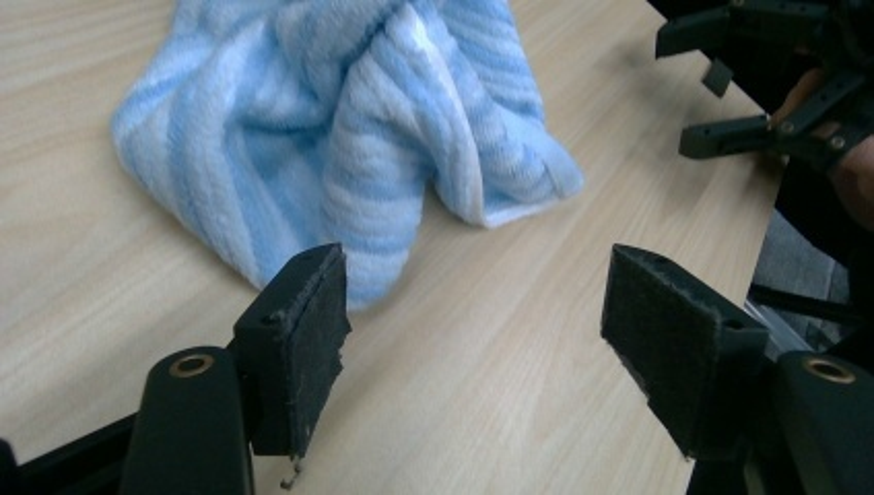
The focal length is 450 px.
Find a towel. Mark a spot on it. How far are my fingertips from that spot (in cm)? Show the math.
Where the fingertips would meet: at (475, 277), depth ≈ 11.4 cm
Towel: at (341, 133), depth ≈ 12.9 cm
Ahead = object depth - fingertip depth = 12.9 - 11.4 = 1.5 cm
Right of the fingertips ≈ -3.7 cm
Down from the fingertips ≈ -4.1 cm
Straight-line distance = √(ahead² + right² + down²) = √(1.5² + (-3.7)² + (-4.1)²) = 5.7 cm
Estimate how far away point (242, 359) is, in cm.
6.8
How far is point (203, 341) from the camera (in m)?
0.143
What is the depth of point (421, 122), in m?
0.128
